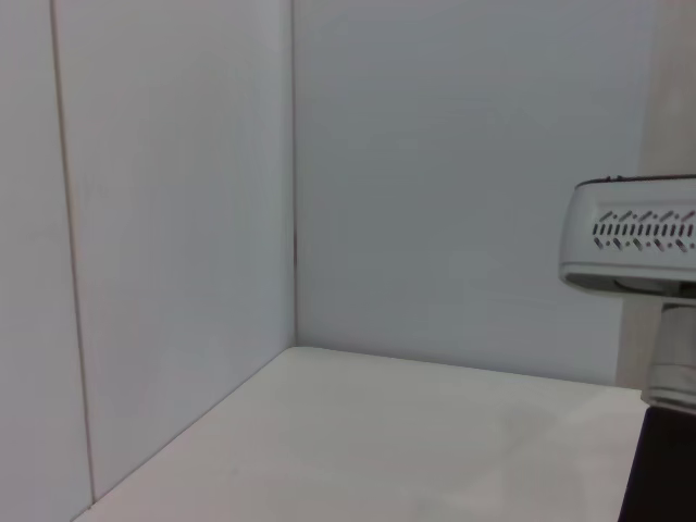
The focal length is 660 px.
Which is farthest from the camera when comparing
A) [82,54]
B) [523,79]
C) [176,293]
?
[523,79]

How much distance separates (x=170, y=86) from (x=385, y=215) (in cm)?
30.9

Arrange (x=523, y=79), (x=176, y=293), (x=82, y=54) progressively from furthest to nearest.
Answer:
(x=523, y=79) > (x=176, y=293) > (x=82, y=54)

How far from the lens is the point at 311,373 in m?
0.750

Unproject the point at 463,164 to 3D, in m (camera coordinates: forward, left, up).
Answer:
(0.730, -0.135, 0.110)

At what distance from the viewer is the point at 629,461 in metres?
0.571

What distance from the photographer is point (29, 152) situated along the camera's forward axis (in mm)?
409

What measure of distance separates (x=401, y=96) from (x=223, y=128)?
213 mm

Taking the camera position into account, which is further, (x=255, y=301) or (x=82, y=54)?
(x=255, y=301)

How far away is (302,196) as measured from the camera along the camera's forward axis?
79.4cm

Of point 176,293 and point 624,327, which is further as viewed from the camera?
point 624,327

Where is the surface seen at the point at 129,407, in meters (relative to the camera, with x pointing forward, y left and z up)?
(0.529, 0.167, -0.113)

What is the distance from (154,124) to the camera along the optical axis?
52.8 centimetres

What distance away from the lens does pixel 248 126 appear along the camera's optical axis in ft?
2.227

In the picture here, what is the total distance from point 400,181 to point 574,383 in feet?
0.970

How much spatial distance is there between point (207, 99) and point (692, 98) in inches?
18.43

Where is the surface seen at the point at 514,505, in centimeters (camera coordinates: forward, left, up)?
(50.5, -13.1, -18.2)

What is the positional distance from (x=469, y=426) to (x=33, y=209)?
42.2 centimetres

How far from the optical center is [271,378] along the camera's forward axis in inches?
28.95

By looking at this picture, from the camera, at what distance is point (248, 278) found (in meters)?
0.708

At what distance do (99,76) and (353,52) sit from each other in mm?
344

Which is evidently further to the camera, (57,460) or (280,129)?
(280,129)

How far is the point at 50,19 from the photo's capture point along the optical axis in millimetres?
416
